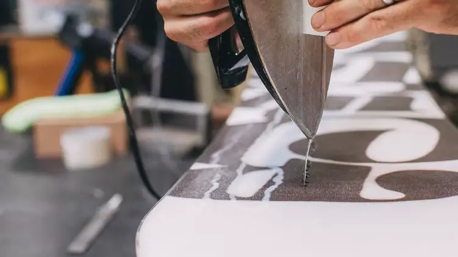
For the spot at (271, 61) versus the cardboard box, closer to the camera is the spot at (271, 61).
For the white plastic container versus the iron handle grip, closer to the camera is the iron handle grip.
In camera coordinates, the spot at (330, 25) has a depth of 0.641 m.
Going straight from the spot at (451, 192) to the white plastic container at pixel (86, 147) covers 0.788 m.
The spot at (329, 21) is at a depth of 0.639 m.
